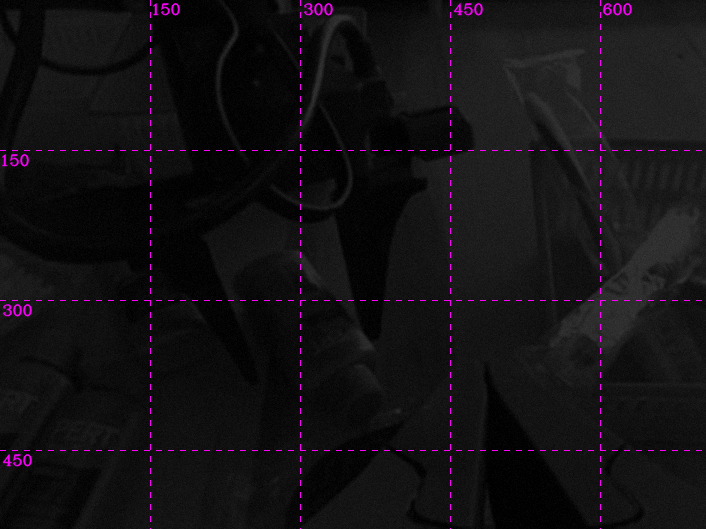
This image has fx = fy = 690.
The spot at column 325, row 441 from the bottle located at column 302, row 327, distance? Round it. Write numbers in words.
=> Two inches
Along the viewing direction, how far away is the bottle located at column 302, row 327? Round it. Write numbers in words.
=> Eleven inches
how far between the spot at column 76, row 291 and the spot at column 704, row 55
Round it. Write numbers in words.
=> Eighteen inches
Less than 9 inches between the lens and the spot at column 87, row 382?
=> No
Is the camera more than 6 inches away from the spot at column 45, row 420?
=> Yes
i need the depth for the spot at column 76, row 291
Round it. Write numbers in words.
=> Fourteen inches
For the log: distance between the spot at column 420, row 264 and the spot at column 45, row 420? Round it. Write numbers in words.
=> Seven inches
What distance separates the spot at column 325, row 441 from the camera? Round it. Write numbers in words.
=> Eleven inches
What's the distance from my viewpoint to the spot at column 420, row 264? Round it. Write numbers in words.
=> Fourteen inches
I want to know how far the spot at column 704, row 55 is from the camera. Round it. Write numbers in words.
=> Nineteen inches
